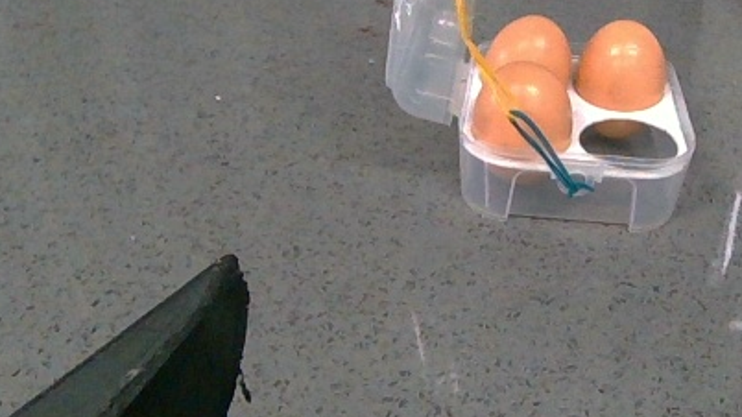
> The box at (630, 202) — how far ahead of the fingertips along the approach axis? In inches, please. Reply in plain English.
The forward distance from the fingertips along the approach axis to the box at (630, 202) is 6.9 inches.
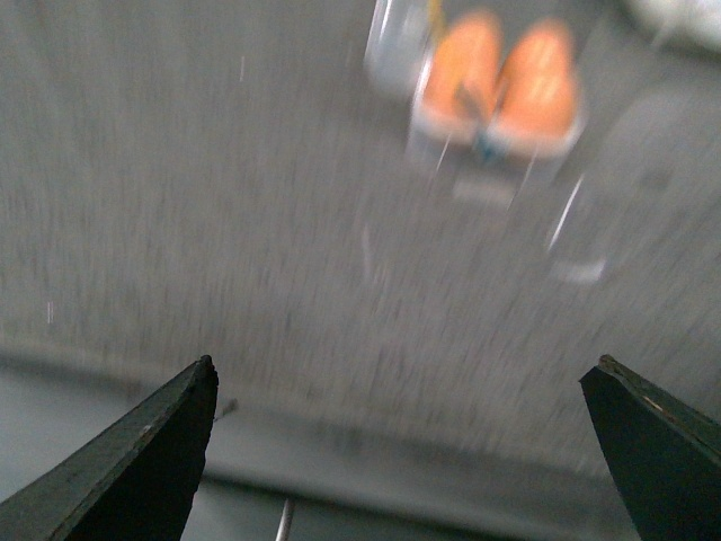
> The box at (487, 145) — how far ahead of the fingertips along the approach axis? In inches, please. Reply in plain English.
The forward distance from the fingertips along the approach axis to the box at (487, 145) is 7.1 inches.
